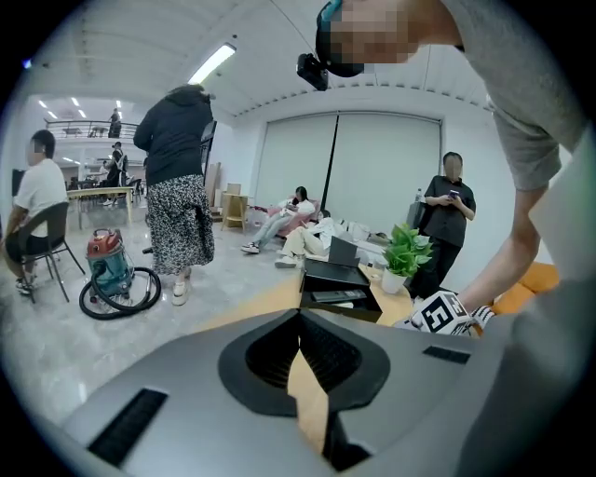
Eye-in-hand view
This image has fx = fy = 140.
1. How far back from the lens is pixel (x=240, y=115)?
288 centimeters
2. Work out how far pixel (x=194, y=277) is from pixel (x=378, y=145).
301 centimeters
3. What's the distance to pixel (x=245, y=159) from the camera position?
307 centimeters
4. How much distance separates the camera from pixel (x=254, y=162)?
297 centimeters
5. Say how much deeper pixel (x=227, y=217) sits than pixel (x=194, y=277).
146 centimeters
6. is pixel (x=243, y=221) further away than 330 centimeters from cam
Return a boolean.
false
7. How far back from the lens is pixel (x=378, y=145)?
184 centimeters
